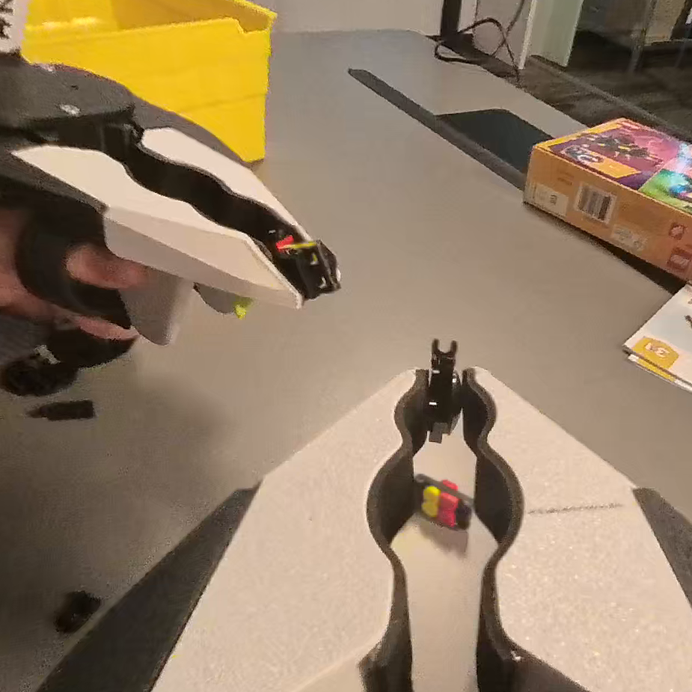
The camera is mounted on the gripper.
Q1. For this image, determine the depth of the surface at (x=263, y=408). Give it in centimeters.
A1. About 31.1cm

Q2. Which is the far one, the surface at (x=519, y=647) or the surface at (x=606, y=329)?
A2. The surface at (x=606, y=329)

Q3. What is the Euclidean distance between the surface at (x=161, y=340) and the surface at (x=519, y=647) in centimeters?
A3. About 20.6cm

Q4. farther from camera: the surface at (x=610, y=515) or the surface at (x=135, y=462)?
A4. The surface at (x=135, y=462)

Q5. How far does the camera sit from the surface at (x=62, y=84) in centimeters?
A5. About 27.5cm

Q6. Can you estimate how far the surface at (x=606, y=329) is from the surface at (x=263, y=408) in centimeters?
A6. About 22.0cm

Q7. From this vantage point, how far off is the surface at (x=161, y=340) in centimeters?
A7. About 24.7cm

